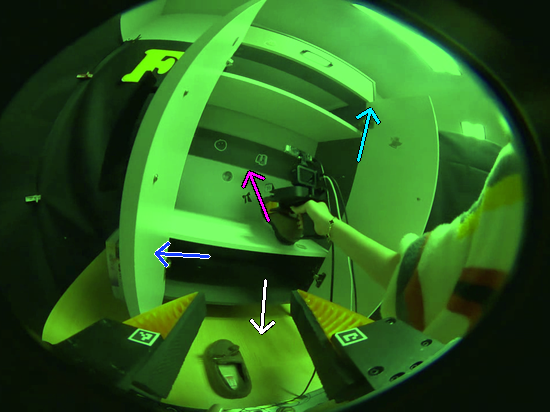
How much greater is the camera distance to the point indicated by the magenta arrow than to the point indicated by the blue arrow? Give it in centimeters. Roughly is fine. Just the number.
44

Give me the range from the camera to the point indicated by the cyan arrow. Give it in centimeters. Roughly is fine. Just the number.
48

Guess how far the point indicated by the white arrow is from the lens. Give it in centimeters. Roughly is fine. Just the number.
45

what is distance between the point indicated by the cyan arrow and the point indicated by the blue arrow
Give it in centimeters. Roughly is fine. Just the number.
73

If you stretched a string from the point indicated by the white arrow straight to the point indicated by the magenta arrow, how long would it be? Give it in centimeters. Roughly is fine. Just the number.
64

